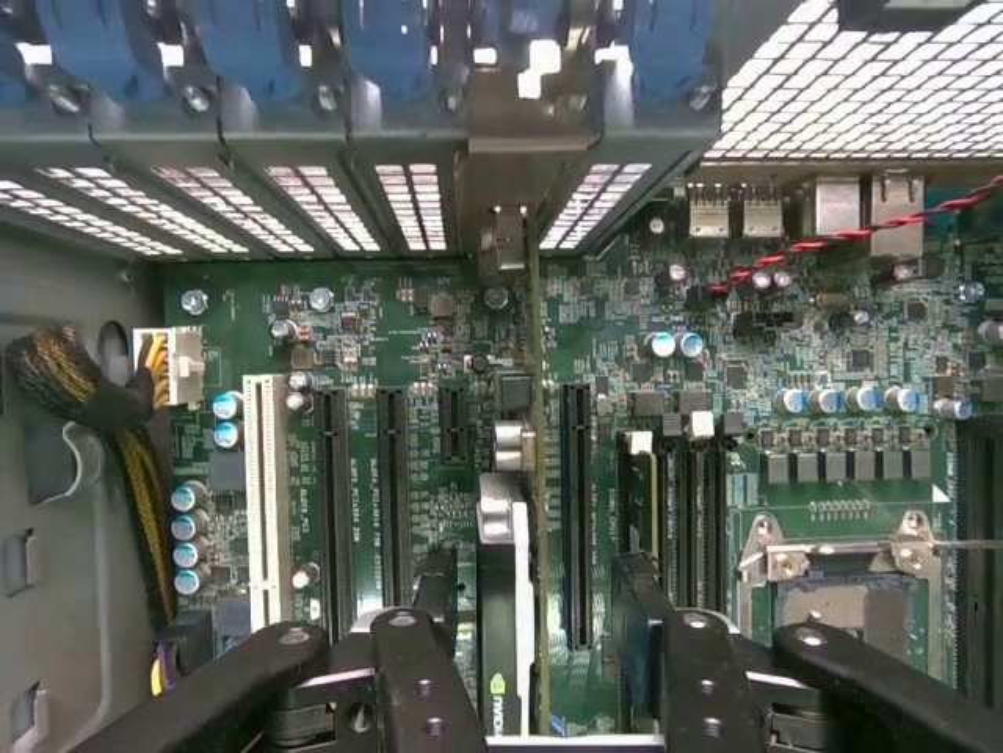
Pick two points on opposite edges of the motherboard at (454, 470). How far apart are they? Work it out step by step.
True span ≈ 27.3 cm
Endpoints: (174, 479), (956, 454)
Span in the image = √((956 − 174)² + (479 − 454)²) = 782 px
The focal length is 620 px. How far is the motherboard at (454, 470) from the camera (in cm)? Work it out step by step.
Distance = focal length × true span ÷ span in the image = 620 × 27.3 ÷ 782 = 21.6 cm
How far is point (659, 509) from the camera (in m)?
0.209
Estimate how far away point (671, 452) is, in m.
0.203
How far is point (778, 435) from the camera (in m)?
0.216
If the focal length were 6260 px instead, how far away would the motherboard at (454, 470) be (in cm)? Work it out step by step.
Distance = focal length × true span ÷ span in the image = 6260 × 27.3 ÷ 782 = 218.5 cm
